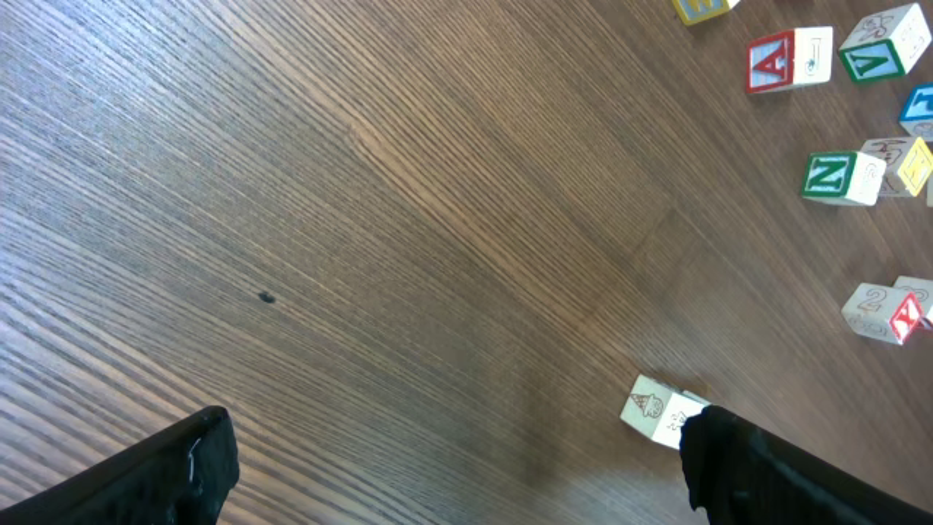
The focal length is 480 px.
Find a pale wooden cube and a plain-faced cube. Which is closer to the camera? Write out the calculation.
Pale wooden cube: pixel (659, 409), depth: about 26.8 cm
Plain-faced cube: pixel (882, 311), depth: about 33.4 cm
Comparison: 26.8 < 33.4
Closer to the camera: pale wooden cube
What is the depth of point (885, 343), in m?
0.38
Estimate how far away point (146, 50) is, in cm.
17.7
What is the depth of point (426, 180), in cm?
22.4
